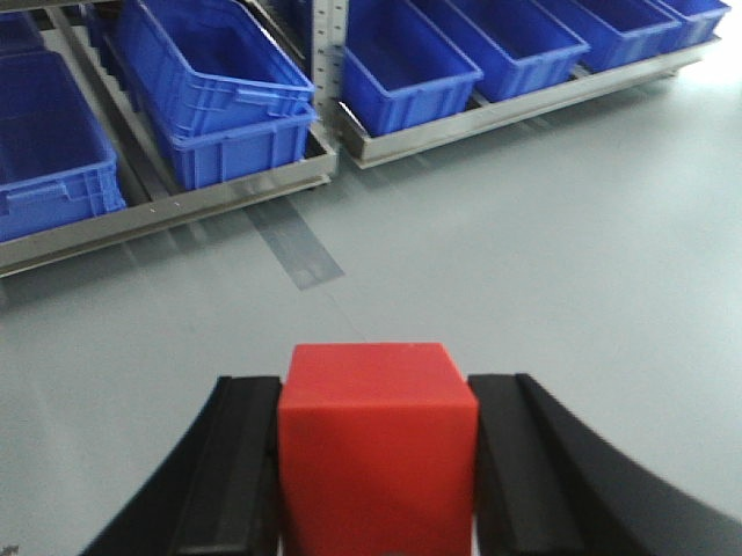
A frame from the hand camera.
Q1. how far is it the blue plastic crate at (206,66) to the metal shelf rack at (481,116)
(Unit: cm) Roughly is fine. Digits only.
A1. 83

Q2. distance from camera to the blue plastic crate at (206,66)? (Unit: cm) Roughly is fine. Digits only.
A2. 158

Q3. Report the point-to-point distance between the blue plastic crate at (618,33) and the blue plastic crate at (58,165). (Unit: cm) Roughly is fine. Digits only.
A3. 177

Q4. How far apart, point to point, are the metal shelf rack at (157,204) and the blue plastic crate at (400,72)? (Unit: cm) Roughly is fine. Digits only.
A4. 92

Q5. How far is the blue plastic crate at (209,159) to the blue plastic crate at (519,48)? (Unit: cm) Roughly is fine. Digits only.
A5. 126

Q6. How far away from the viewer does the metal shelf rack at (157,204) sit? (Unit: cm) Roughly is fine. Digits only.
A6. 132

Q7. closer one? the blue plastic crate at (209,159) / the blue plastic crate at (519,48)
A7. blue plastic crate at (209,159)

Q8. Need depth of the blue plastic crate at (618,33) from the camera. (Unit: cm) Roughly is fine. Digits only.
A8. 196

